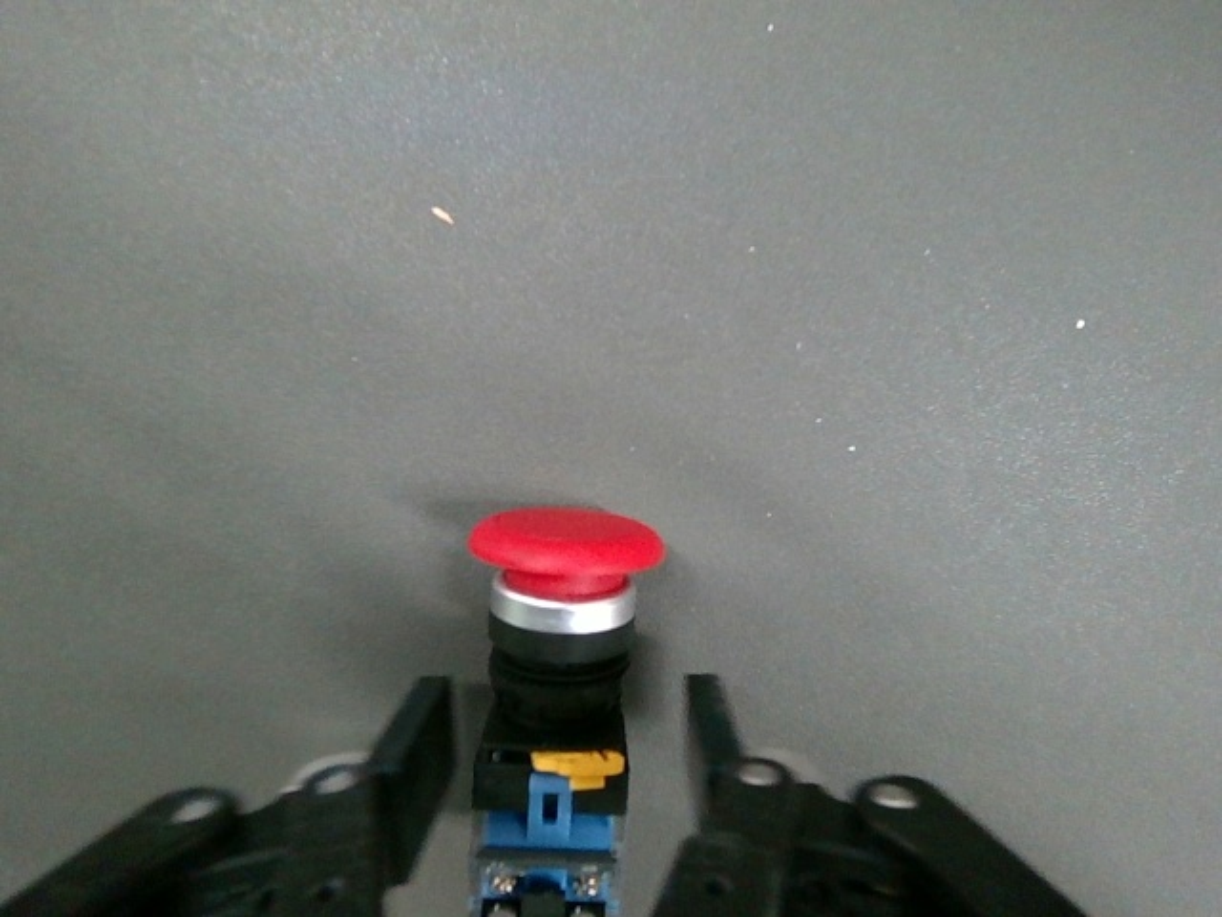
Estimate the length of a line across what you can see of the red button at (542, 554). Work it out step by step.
Physical span ≈ 3.7 cm
Edges: (474, 554), (663, 554)
Span in the image = 663 - 474 = 189 px
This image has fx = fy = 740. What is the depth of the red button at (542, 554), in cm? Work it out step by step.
Distance = focal length · physical span / span in the image = 740 · 3.7 / 189 = 14.5 cm
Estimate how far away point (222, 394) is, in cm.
16.2
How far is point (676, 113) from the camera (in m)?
0.158
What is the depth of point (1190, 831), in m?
0.185
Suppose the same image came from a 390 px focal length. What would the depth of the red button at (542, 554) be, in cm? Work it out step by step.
Distance = focal length · physical span / span in the image = 390 · 3.7 / 189 = 7.6 cm
